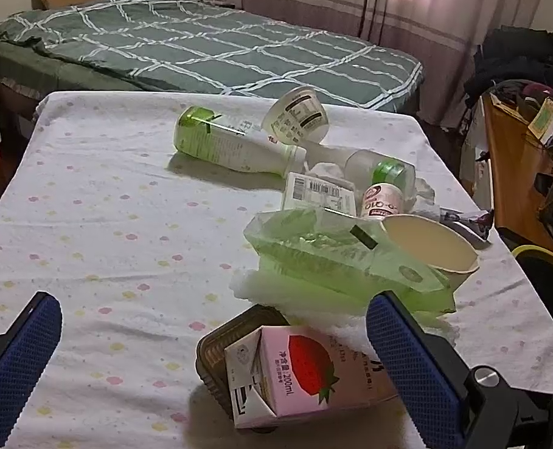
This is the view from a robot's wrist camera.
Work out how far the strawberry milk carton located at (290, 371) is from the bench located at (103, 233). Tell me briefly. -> Roughly 0.232 metres in a straight line.
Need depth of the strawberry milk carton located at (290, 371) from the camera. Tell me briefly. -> Around 0.178 metres.
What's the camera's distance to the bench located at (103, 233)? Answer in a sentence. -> The depth is 0.323 metres.
